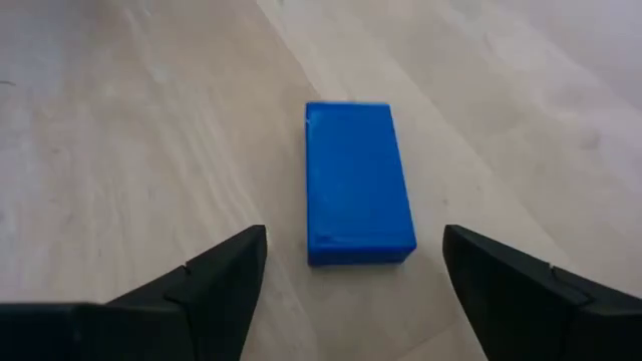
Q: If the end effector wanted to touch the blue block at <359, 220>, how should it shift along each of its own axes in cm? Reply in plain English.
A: Using the gripper's own axes, the move from the fingertips to the blue block at <359, 220> is 0.1 cm right, 0.7 cm up and 0.1 cm back.
